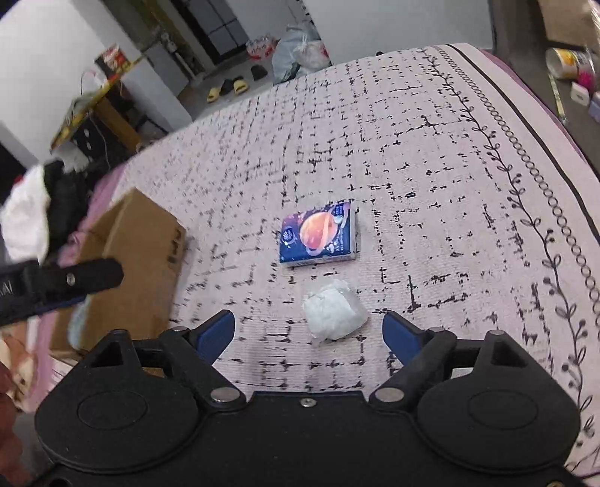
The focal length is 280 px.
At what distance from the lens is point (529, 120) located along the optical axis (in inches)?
8.89

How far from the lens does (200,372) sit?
6.5 cm

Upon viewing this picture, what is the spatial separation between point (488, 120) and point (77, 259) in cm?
57.1

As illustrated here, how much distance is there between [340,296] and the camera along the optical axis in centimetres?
20.2

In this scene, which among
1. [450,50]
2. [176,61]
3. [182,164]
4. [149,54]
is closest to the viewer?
[450,50]

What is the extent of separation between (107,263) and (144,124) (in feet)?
5.957

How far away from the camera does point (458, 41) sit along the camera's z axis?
98.6cm

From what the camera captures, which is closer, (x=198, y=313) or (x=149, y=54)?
(x=198, y=313)

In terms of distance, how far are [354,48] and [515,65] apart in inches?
32.55

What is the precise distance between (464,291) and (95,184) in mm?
1108

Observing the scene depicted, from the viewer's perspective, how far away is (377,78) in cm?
38.1

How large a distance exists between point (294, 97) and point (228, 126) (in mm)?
143

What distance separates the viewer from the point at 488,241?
0.651 feet

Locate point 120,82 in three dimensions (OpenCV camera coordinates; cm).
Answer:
(-110.0, -97.0, 115.5)

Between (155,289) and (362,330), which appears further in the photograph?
(155,289)

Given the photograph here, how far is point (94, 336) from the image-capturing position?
0.180 m

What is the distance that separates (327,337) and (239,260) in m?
0.137

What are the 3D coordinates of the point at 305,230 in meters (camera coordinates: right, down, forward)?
(-0.003, -0.016, 0.259)

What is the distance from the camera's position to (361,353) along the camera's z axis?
0.652 feet

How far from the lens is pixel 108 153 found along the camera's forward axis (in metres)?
1.179

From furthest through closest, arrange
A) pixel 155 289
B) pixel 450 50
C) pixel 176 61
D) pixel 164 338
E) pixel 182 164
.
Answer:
pixel 176 61
pixel 182 164
pixel 450 50
pixel 155 289
pixel 164 338

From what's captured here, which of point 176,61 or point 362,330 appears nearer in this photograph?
point 362,330

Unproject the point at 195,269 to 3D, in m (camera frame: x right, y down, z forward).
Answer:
(-0.134, 0.027, 0.316)
